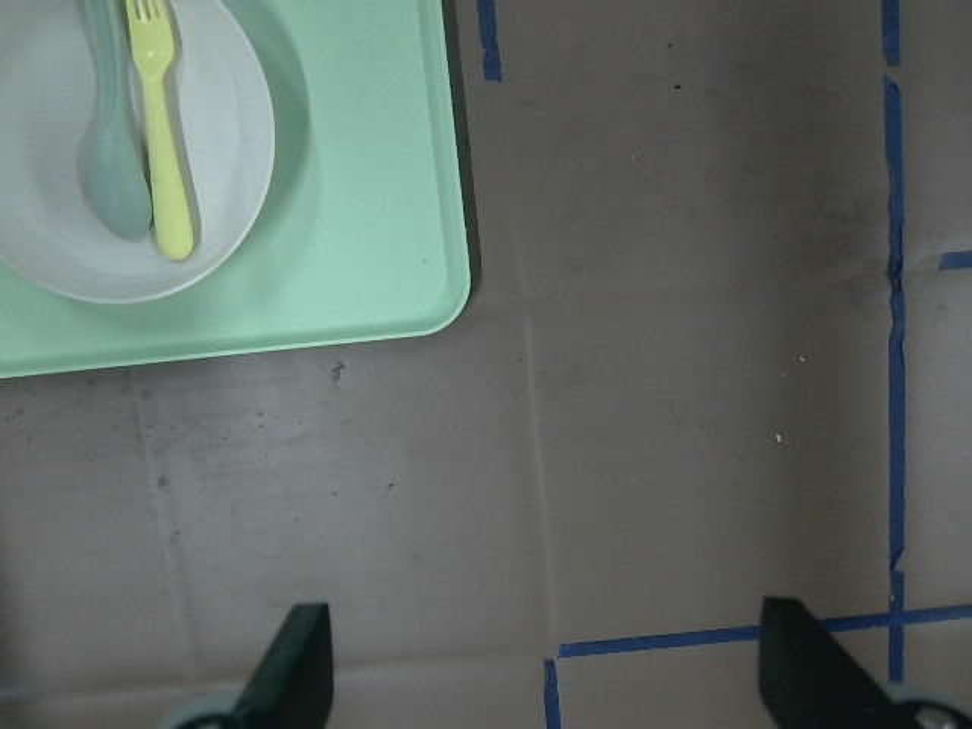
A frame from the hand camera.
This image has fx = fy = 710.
Query: Does the right half of the photo contain more or less of the fork at (149, 23) than the left half? Return JSON.
Result: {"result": "less"}
Query: In a top-bottom mirrored copy of this photo, which side shows the plate at (55, 242), right or left? Return JSON.
Result: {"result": "left"}
